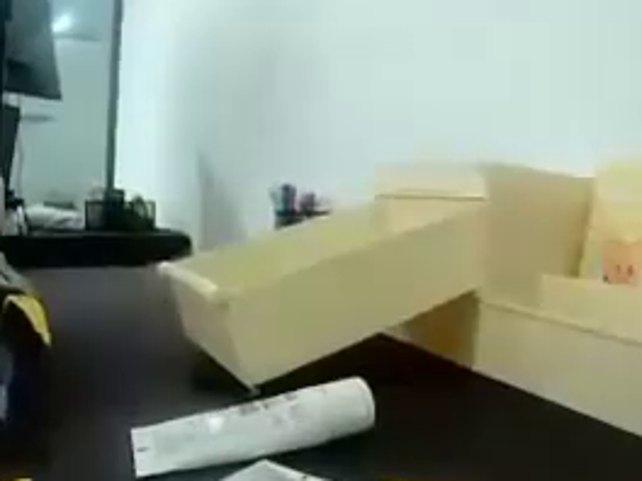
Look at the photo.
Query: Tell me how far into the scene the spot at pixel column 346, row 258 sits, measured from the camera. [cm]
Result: 29.4
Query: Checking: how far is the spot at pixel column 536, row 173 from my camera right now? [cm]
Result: 37.3
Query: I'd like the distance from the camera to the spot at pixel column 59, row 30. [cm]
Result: 225.0
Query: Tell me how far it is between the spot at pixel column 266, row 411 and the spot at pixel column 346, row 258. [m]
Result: 0.104
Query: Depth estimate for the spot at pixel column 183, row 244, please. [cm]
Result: 149.5
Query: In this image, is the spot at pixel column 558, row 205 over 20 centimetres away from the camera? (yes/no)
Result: yes
